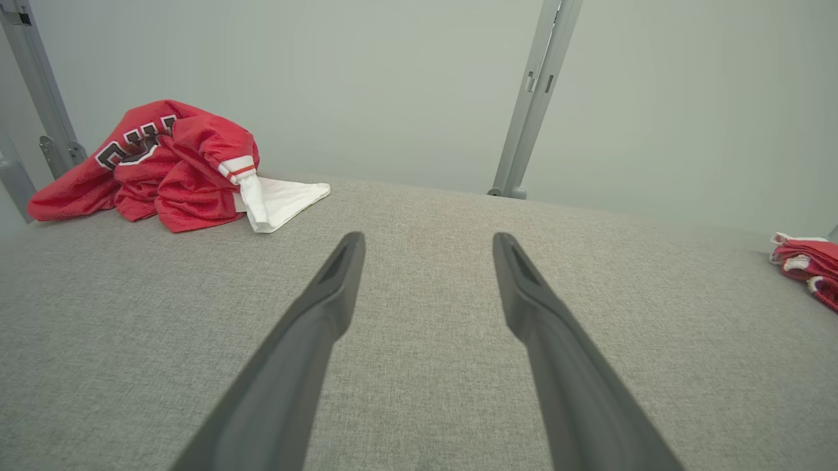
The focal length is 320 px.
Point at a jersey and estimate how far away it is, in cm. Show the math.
Location: (150, 171)
Edge pixels: (176, 233), (187, 104)
Size in the image = √((187 − 176)² + (233 − 104)²) = 129 px
Real size ≈ 12.2 cm
Depth = focal length × real size ÷ size in the image = 320 × 12.2 ÷ 129 = 30.3 cm
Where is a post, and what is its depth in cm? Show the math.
Location: (539, 99)
Edge pixels: (518, 92), (549, 101)
Size in the image = √((549 − 518)² + (101 − 92)²) = 32 px
Real size ≈ 7.0 cm
Depth = focal length × real size ÷ size in the image = 320 × 7.0 ÷ 32 = 70.0 cm
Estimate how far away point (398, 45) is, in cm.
61.1
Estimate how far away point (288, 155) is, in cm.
72.5
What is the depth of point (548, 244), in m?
0.341
